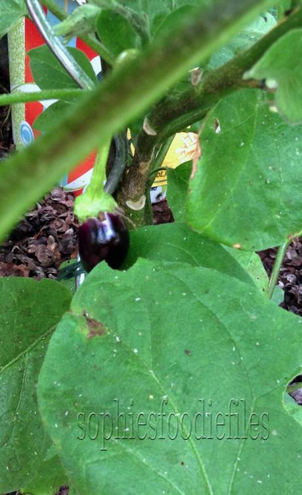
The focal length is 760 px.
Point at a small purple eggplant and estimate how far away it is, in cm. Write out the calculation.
Position in the image: (103, 241)
Edge pixels: (86, 270), (119, 215)
Size in pixels = √((119 - 86)² + (270 - 215)²) = 64 px
True size ≈ 4.9 cm
Depth = focal length × true size / size in pixels = 760 × 4.9 / 64 = 58.2 cm
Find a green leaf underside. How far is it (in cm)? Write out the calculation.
Position in the image: (192, 251)
Edge pixels: (130, 236), (263, 270)
Size in pixels = √((263 - 130)² + (270 - 236)²) = 137 px
True size ≈ 10.8 cm
Depth = focal length × true size / size in pixels = 760 × 10.8 / 137 = 59.9 cm
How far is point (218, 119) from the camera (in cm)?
54.4
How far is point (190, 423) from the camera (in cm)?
54.8
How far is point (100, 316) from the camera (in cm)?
53.6
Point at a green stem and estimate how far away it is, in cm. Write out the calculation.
Position in the image: (96, 189)
Edge pixels: (83, 221), (107, 136)
Size in pixels = √((107 - 83)² + (221 - 136)²) = 88 px
True size ≈ 6.6 cm
Depth = focal length × true size / size in pixels = 760 × 6.6 / 88 = 57.0 cm
